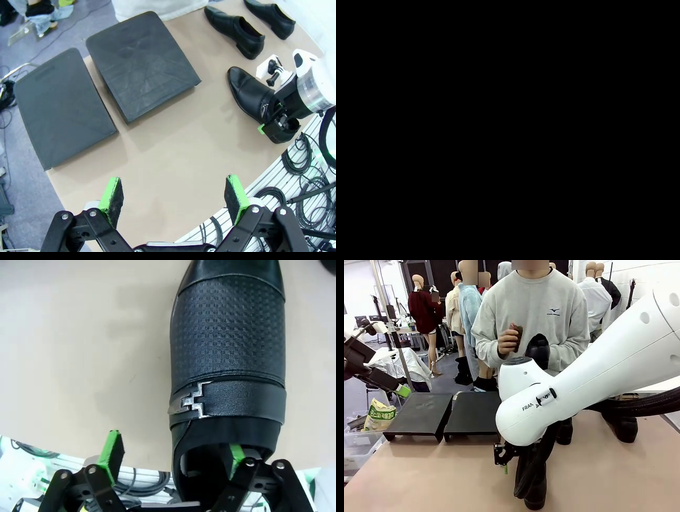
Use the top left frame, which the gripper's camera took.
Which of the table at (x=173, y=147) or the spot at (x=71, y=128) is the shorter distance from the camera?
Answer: spot at (x=71, y=128)
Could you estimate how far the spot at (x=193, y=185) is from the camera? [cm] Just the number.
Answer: 46.0
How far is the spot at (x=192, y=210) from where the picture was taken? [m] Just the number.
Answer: 0.444
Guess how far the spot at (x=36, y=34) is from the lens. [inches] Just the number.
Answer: 66.7
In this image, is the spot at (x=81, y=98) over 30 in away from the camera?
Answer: no
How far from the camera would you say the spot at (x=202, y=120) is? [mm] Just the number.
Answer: 509
